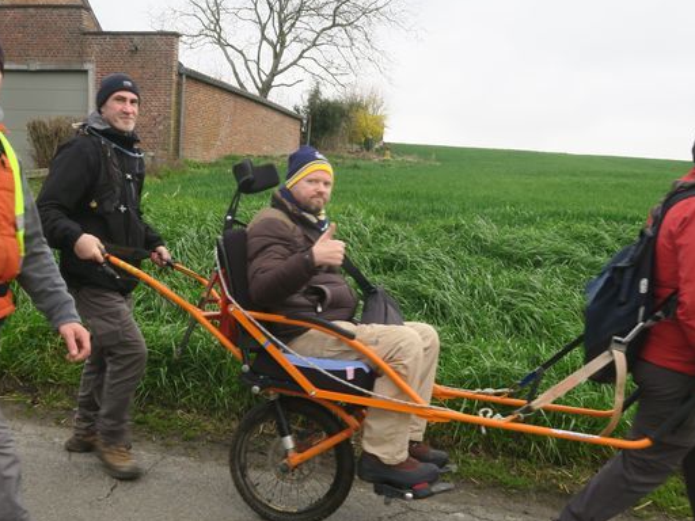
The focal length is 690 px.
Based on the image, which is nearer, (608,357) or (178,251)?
(608,357)

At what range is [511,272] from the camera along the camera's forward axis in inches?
268

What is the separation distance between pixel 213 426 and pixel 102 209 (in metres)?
1.58

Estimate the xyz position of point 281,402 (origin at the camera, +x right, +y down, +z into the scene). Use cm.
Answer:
(-32, 70, 339)

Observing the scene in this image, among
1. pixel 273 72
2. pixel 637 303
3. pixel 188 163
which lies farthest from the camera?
pixel 273 72

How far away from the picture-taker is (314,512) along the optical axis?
10.9ft

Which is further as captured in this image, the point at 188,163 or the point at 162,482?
the point at 188,163

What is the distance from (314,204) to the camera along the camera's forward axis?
3.29m

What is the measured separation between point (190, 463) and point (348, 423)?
115 centimetres

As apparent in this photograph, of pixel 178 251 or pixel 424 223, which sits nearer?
pixel 178 251

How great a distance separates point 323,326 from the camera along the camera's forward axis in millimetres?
3048

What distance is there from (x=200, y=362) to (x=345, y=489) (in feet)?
5.72

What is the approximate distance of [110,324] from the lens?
3.66m

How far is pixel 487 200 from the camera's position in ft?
39.3

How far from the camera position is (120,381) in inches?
147

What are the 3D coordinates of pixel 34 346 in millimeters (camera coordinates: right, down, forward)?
(-2312, 637, 5024)

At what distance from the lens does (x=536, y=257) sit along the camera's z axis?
24.3 feet

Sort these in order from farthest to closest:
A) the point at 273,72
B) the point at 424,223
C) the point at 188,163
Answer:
the point at 273,72 → the point at 188,163 → the point at 424,223

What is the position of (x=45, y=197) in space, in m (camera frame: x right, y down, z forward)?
(-1.56, -0.33, 3.52)

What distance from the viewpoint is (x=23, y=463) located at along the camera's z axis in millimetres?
3756

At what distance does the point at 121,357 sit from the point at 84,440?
0.64m

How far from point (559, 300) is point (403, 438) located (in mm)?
3521

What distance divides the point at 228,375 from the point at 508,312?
2.57m
